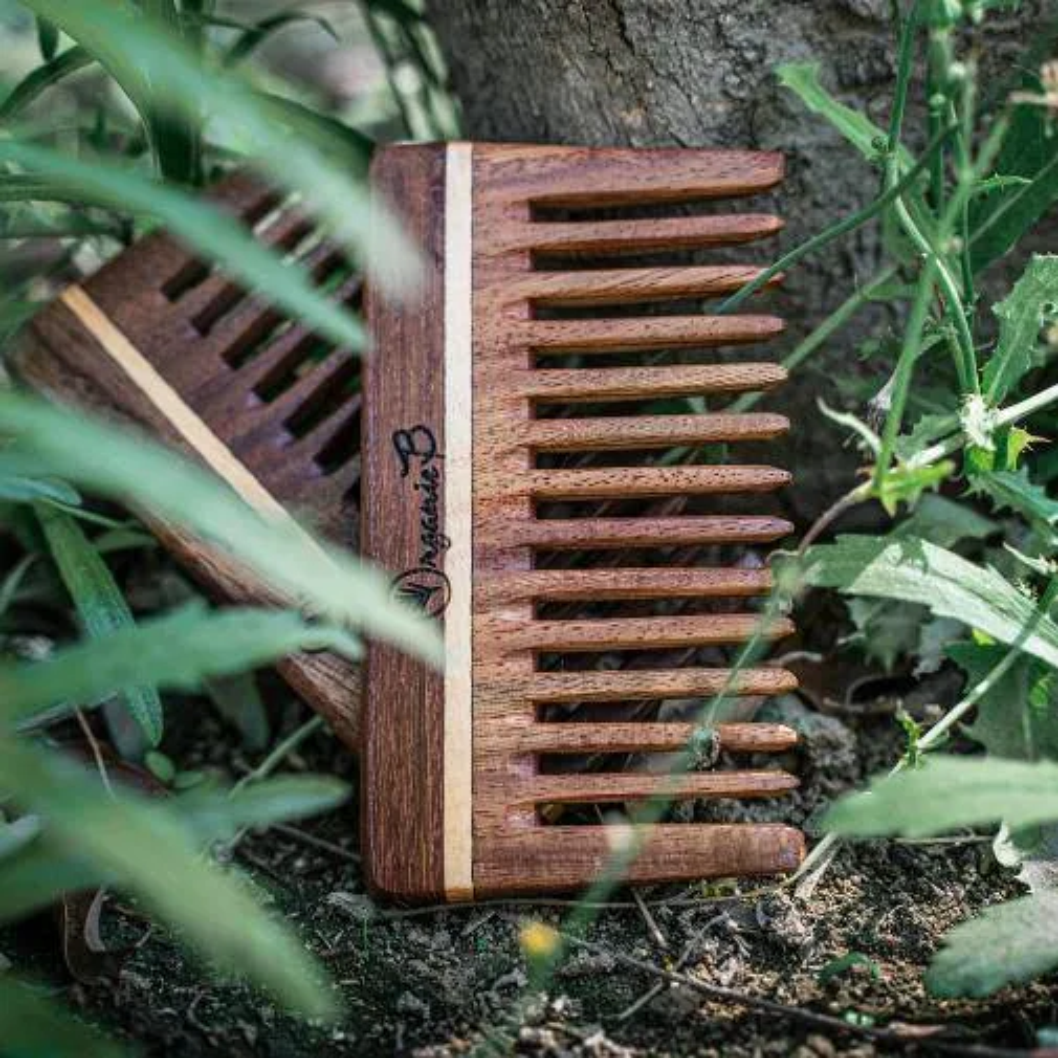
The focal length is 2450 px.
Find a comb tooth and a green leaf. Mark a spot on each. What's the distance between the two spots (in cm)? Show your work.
Comb tooth: at (652, 857), depth: about 32.0 cm
Green leaf: at (97, 604), depth: about 34.6 cm
Difference in the image plane: about 8.3 cm
Depth difference = 34.6 - 32.0 = 2.6 cm
Distance = sqrt(difference in the image plane^2 + depth difference^2) = sqrt(8.3^2 + 2.6^2) = 8.7 cm
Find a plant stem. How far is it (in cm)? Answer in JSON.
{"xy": [834, 229], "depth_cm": 32.3}
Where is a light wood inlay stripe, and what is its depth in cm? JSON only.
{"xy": [457, 520], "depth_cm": 33.4}
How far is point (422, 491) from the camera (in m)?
0.336
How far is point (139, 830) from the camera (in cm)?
24.9
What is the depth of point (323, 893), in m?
0.333
